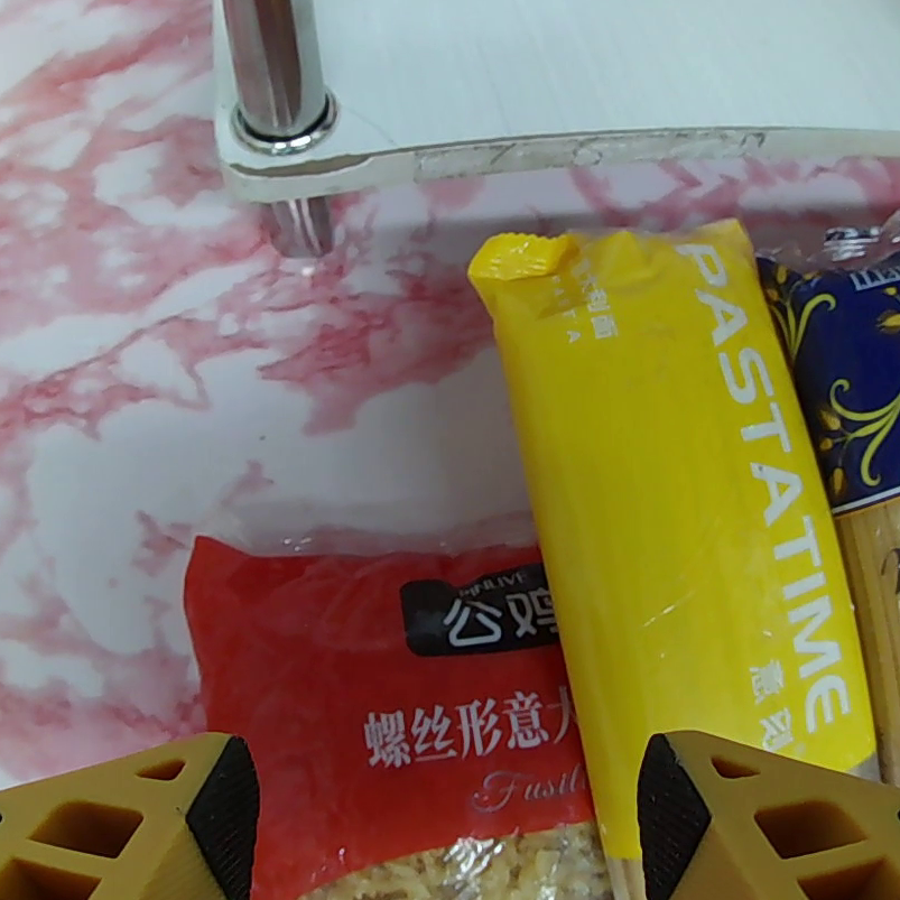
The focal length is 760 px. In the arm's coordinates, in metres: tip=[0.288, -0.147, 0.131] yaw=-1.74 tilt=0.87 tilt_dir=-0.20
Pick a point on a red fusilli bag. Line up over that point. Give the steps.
Red fusilli bag: at (377, 715)
Spot straight below the gripper: (392, 726)
Error right in the image ≈ -0.003 m
Error up in the image ≈ 0.002 m
Image right, in the arm's axes = (cos(yaw), sin(yaw)) = (cos(-1.74), sin(-1.74)) = (-0.168, -0.986)
Image up, in the arm's axes = (-sin(yaw), cos(yaw)) = (0.986, -0.168)
Move = error right * image right + error up * image up = -0.003 * (-0.168, -0.986) + 0.002 * (0.986, -0.168) = (0.002, 0.003) m
New position = tip + move = (0.288, -0.147) + (0.002, 0.003) = (0.290, -0.144) m
Length of the move = sqrt(0.002^2 + 0.003^2) = 0.004 m
Lined up before the move (within 0.02 m)? 0.004 < 0.02, so yes
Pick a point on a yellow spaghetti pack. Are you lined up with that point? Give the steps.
Yellow spaghetti pack: at (667, 493)
Spot straight below the gripper: (392, 726)
Error right in the image ≈ 0.061 m
Error up in the image ≈ 0.050 m
Image right, in the arm's axes = (cos(yaw), sin(yaw)) = (cos(-1.74), sin(-1.74)) = (-0.168, -0.986)
Image up, in the arm's axes = (-sin(yaw), cos(yaw)) = (0.986, -0.168)
Move = error right * image right + error up * image up = 0.061 * (-0.168, -0.986) + 0.050 * (0.986, -0.168) = (0.039, -0.069) m
New position = tip + move = (0.288, -0.147) + (0.039, -0.069) = (0.327, -0.216) m
Length of the move = sqrt(0.039^2 + (-0.069)^2) = 0.079 m
Lined up (within 0.02 m)? 0.079 >= 0.02, so no
